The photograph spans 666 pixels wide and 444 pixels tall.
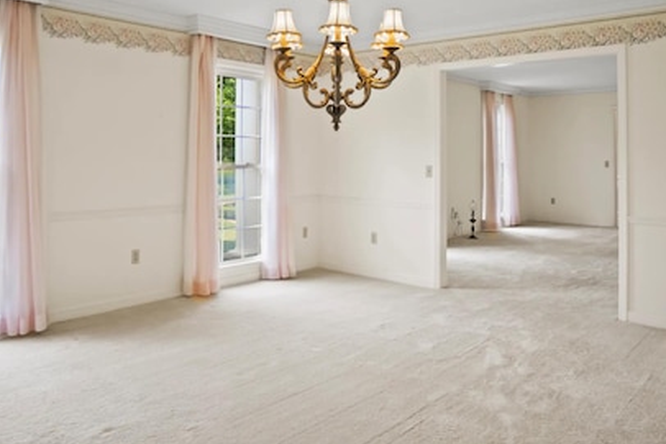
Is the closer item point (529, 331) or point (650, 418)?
point (650, 418)

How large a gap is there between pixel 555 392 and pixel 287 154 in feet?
12.9

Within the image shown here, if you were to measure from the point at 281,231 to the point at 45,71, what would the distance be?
291 centimetres

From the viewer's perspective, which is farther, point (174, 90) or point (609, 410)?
point (174, 90)

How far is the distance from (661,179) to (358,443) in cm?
352

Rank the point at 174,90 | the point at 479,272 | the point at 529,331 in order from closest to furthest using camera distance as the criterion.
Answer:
the point at 529,331, the point at 174,90, the point at 479,272

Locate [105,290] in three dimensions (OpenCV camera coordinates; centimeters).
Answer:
(-204, 61, 531)

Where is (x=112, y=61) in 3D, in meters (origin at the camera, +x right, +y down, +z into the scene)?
(-1.98, -1.44, 5.14)

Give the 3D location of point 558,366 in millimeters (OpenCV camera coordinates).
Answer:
(1514, 962, 4037)

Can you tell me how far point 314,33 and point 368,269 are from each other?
2743 millimetres

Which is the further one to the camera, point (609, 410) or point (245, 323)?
point (245, 323)

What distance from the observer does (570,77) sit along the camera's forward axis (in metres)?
9.57

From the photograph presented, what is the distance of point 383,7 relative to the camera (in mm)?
5008

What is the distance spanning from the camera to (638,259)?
504 centimetres

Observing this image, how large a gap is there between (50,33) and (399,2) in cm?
290

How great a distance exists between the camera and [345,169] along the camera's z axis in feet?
23.0

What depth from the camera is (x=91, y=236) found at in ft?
16.9

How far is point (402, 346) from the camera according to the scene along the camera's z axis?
174 inches

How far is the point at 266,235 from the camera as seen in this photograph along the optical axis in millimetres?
6569

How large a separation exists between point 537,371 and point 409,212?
2832 mm

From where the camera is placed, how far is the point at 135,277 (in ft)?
18.1

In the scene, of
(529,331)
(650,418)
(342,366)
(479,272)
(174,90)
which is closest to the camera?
(650,418)

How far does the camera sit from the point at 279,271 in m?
6.61
